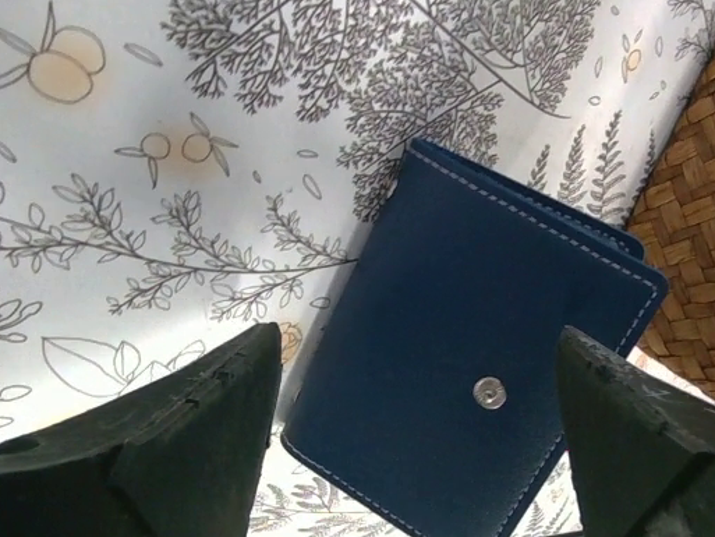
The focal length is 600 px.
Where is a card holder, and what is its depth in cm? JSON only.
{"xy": [425, 427], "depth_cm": 17.4}
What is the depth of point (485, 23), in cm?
16.8
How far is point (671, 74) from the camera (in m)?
0.23
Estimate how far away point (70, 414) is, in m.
0.15
